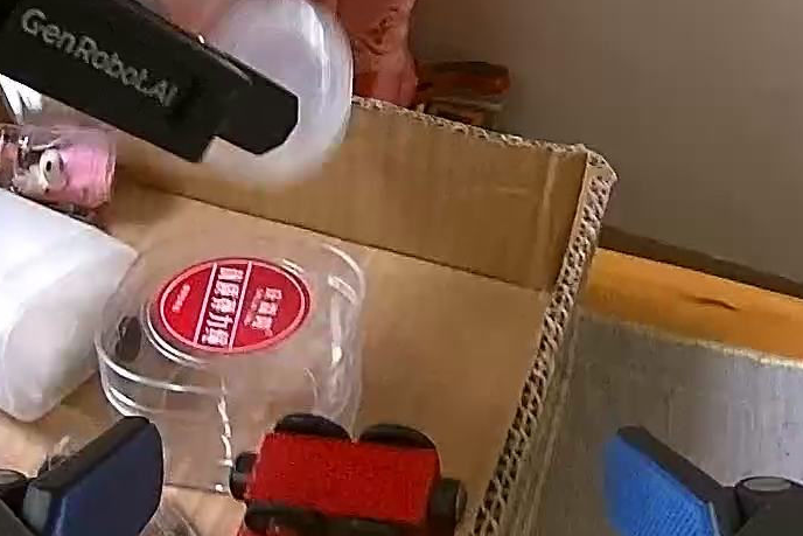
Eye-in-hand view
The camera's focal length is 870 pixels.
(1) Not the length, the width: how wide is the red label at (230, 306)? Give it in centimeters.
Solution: Roughly 4.6 centimeters.
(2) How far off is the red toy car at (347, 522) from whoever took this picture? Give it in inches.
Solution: Roughly 7.2 inches.
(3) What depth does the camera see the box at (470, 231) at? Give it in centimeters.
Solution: Roughly 31.3 centimeters.
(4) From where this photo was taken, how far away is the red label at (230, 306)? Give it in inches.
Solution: Roughly 9.6 inches.
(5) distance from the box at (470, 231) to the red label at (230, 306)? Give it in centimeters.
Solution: Roughly 10.4 centimeters.
